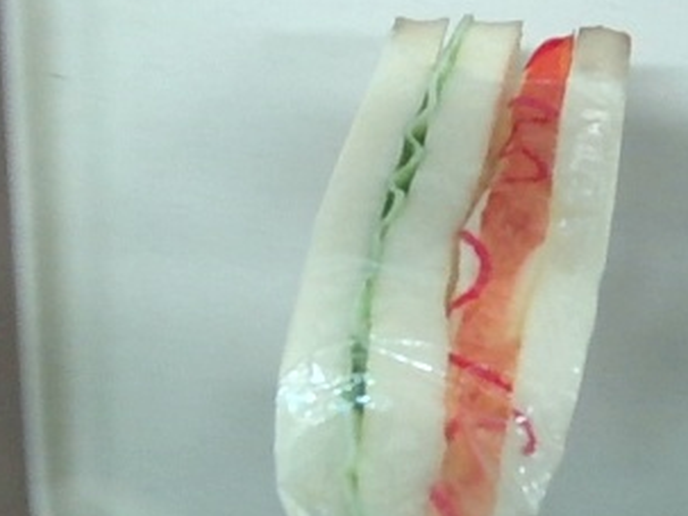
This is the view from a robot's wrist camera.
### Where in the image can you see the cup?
I can't find the cup in this picture.

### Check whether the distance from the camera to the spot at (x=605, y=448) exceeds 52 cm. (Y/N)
N

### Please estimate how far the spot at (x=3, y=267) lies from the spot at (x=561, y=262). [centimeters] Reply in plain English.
About 19.7 cm, straight-line.

